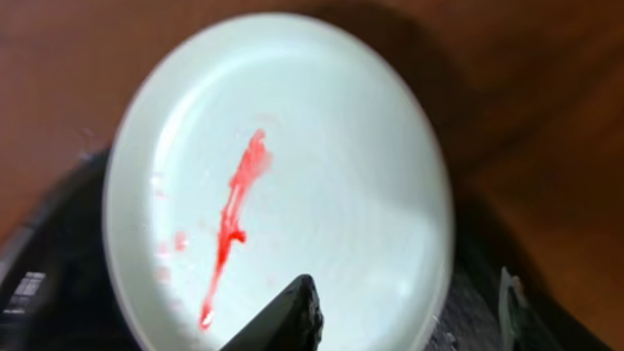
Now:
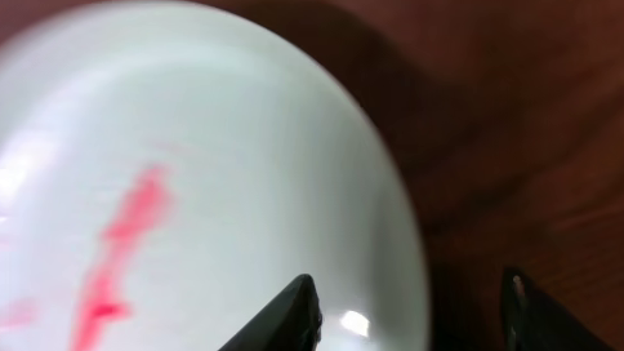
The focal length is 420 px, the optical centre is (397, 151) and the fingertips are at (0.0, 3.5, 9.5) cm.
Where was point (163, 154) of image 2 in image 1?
[263, 124]
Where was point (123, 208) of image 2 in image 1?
[241, 164]
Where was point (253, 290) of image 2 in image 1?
[331, 221]
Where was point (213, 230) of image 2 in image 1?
[300, 181]
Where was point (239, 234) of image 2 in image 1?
[319, 182]
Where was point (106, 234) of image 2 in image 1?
[233, 182]
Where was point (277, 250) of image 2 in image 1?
[347, 191]
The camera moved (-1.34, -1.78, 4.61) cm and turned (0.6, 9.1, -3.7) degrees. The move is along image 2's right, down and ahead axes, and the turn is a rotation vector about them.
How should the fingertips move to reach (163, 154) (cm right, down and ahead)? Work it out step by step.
In image 1: (263, 124)
Lens distortion: small
Without the rotation = (263, 124) rotated by (-0.6, -9.1, 3.7) degrees = (187, 115)
Parallax in y = 115 - 154 = -39 px
Pixels from centre = 115 - 151 = -36 px
Depth = (focal length * move down - pixels from centre * move ahead) / parallax = (420 * (-1.78) - (-36) * 4.61) / (-39) = (-747.6 - (-165.96)) / (-39) = -581.64 / (-39) = 14.9 cm
Right of the camera = (x - centre x) * depth / focal length = (163 - 397) * 14.9 / 420 = -8.3 cm
Down from the camera = (y - centre y) * depth / focal length = (154 - 151) * 14.9 / 420 = 0.1 cm
From the fingertips = (right, down, depth) - fingertips = (-8.3, 0.1, 14.9) - (0.0, 3.5, 9.5) = (-8.3, -3.4, 5.4) cm
Between the fingers? no
